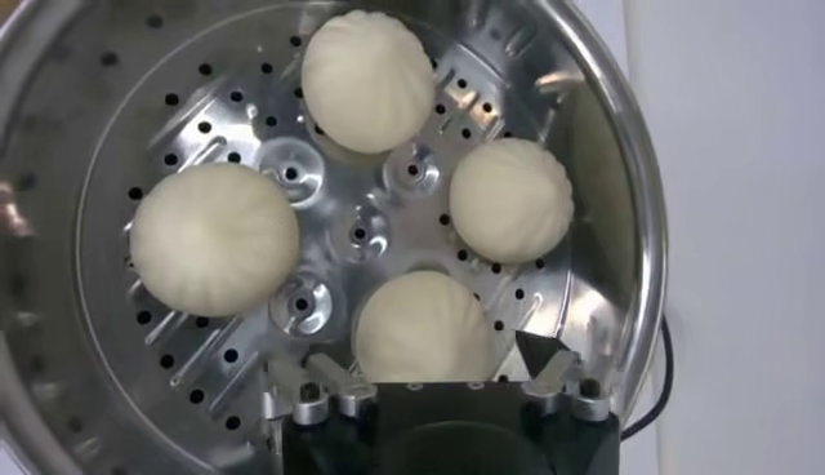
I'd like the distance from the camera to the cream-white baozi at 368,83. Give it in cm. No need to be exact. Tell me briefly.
The camera sees the cream-white baozi at 368,83 at a depth of 22 cm.

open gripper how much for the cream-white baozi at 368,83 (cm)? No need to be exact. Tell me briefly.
The width of the cream-white baozi at 368,83 is 7 cm.

